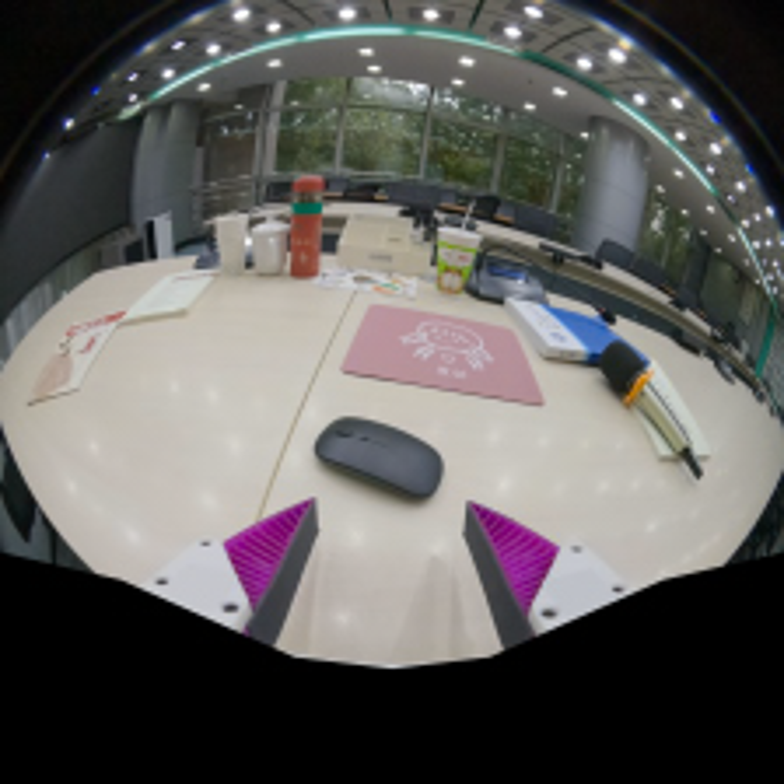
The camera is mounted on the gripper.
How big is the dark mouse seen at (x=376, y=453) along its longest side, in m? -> 0.108
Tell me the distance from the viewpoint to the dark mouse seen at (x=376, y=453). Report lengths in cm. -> 24.9
